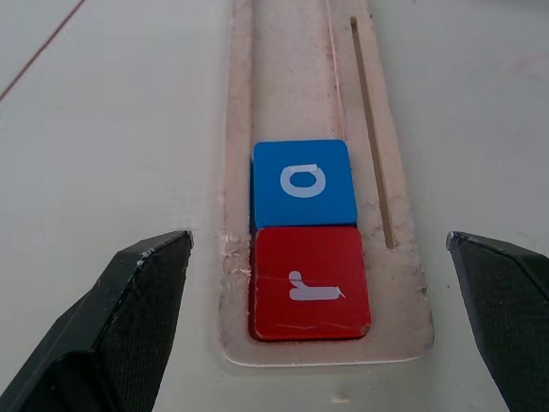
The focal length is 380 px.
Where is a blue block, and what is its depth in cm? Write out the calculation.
Pixel: (303, 180)
Edge pixels: (254, 185), (352, 181)
Size in pixels = sqrt((352 - 254)^2 + (185 - 181)^2) = 98 px
Real size: about 3.0 cm
Distance from the camera = focal length * real size / size in pixels = 380 * 3.0 / 98 = 11.6 cm
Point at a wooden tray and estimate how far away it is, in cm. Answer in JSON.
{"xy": [308, 78], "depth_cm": 14.3}
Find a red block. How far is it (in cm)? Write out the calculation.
Pixel: (309, 277)
Edge pixels: (310, 227), (312, 338)
Size in pixels = sqrt((312 - 310)^2 + (338 - 227)^2) = 111 px
Real size: about 3.0 cm
Distance from the camera = focal length * real size / size in pixels = 380 * 3.0 / 111 = 10.3 cm
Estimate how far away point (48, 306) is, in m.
0.103
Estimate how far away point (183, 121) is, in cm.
13.2
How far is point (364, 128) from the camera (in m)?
0.133
